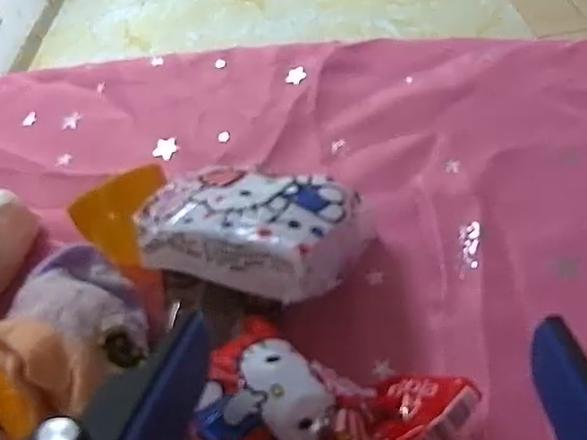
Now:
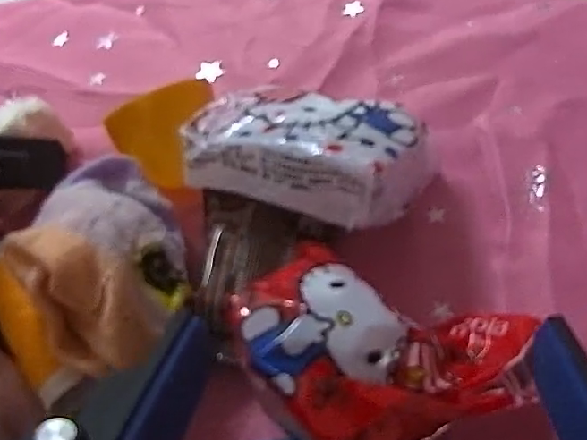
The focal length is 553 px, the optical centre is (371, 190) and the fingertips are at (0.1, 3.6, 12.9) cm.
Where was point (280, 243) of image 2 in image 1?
[230, 316]
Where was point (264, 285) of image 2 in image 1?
[216, 357]
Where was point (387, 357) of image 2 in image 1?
[317, 423]
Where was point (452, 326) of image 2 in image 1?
[389, 386]
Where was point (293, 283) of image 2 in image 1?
[233, 360]
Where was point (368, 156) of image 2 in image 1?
[294, 238]
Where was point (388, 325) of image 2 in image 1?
[317, 395]
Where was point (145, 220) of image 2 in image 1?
[106, 305]
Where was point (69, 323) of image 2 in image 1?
[46, 401]
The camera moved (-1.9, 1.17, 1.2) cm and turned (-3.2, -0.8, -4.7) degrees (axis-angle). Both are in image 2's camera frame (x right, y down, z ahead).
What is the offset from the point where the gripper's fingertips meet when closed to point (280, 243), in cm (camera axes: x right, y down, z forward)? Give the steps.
Same point in image 1: (230, 316)
Lens distortion: too large to triangulate
Depth ≈ 16.0 cm
Right of the camera = (x − centre x) × depth ÷ focal length = (280 − 371) × 16.0 ÷ 553 = -2.6 cm
Down from the camera = (y − centre y) × depth ÷ focal length = (243 − 190) × 16.0 ÷ 553 = 1.5 cm
Offset = (right, down, depth) − fingertips = (-2.6, 1.5, 16.0) − (0.1, 3.6, 12.9) = (-2.7, -2.1, 3.1) cm
Would the fingertips close on that exact spot? no
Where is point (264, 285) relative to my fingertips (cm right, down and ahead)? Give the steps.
Same point in image 1: (216, 357)
Lens distortion: too large to triangulate
Depth ≈ 12.6 cm
Right of the camera = (x − centre x) × depth ÷ focal length = (264 − 371) × 12.6 ÷ 553 = -2.4 cm
Down from the camera = (y − centre y) × depth ÷ focal length = (285 − 190) × 12.6 ÷ 553 = 2.2 cm
Offset = (right, down, depth) − fingertips = (-2.4, 2.2, 12.6) − (0.1, 3.6, 12.9) = (-2.5, -1.4, -0.3) cm
Would the fingertips close on that exact spot? maybe
